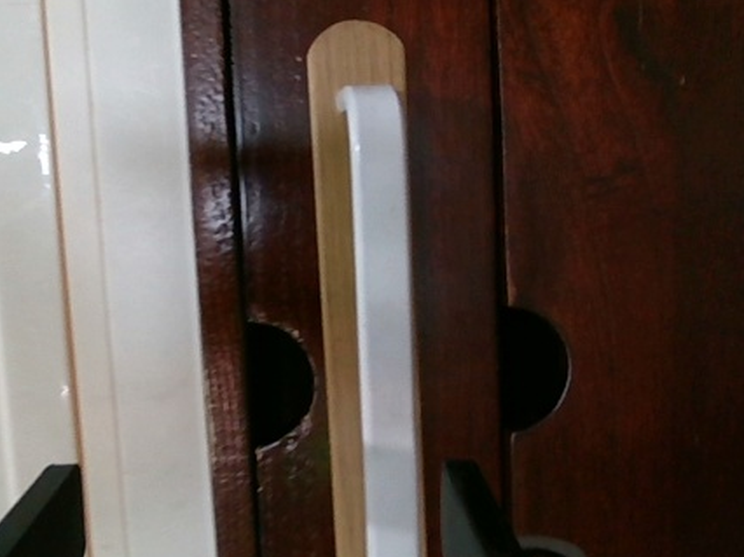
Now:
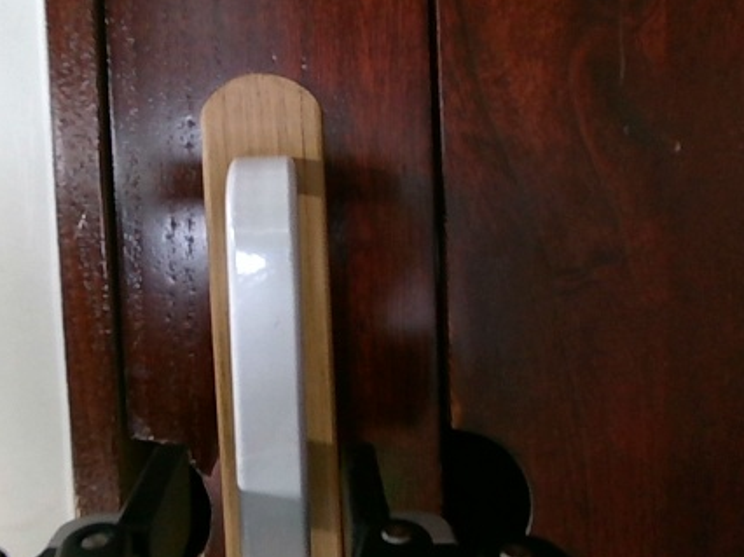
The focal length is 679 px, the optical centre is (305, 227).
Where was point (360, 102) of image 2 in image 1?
[435, 44]
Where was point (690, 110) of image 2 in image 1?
[693, 50]
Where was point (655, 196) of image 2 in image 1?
[665, 119]
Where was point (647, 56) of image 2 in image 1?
[659, 7]
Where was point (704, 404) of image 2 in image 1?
[702, 283]
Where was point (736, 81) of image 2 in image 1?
[728, 27]
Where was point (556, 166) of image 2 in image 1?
[589, 95]
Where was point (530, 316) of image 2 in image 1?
[568, 215]
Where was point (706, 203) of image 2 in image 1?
[704, 124]
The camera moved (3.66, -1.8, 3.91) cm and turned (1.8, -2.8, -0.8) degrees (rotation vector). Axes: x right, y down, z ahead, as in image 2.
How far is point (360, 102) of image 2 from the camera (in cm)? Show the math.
In image 1: (435, 44)
Lens distortion: small
With the camera's turn undone = (435, 44) rotated by (-1.8, 2.8, 0.8) degrees = (471, 67)
Shift in x = 471 - 360 = 111 px
Pixels from centre = 471 - 305 = 166 px
Depth = (focal length · move right - pixels from centre · move ahead) / shift = (679 · 3.66 - 166 · 3.91) / 111 = (2485.14 - 649.06) / 111 = 1836.08 / 111 = 16.5 cm
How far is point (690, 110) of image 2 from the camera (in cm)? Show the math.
In image 1: (693, 50)
Lens distortion: small
With the camera's turn undone = (693, 50) rotated by (-1.8, 2.8, 0.8) degrees = (737, 73)
Shift in x = 737 - 690 = 47 px
Pixels from centre = 737 - 305 = 432 px
Depth = (focal length · move right - pixels from centre · move ahead) / shift = (679 · 3.66 - 432 · 3.91) / 47 = (2485.14 - 1689.12) / 47 = 796.02 / 47 = 16.9 cm
